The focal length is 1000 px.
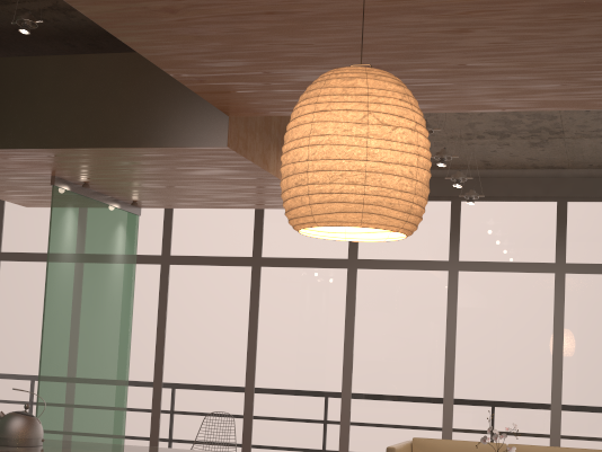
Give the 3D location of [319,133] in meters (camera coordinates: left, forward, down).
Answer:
(-0.05, 2.58, -0.24)

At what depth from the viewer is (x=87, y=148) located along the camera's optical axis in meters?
5.99

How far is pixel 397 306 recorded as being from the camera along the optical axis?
385 inches

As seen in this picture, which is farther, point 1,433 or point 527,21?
point 1,433

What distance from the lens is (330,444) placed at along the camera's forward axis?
976cm

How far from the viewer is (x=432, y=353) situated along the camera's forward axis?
9.60m

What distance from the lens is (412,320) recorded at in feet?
31.8

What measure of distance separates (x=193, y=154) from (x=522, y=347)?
462cm

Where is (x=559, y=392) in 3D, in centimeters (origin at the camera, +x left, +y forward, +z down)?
(-243, 918, 157)

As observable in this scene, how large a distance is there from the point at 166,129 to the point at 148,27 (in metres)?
1.58

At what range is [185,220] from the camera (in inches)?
416

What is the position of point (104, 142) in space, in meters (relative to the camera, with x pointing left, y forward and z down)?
(1.16, 5.96, -0.49)

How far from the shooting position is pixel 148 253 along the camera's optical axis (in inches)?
419

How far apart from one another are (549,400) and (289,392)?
2.57 m

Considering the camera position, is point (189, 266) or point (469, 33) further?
point (189, 266)

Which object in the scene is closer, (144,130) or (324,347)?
(144,130)

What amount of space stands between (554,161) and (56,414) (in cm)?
501

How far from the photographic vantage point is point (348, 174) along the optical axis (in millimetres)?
2537

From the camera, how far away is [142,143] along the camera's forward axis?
589 centimetres

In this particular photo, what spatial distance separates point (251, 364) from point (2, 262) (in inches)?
124

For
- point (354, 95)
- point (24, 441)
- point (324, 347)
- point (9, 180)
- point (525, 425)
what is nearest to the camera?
point (354, 95)

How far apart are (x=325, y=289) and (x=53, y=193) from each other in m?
3.72

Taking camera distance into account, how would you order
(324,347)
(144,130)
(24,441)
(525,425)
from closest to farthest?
1. (24,441)
2. (144,130)
3. (525,425)
4. (324,347)
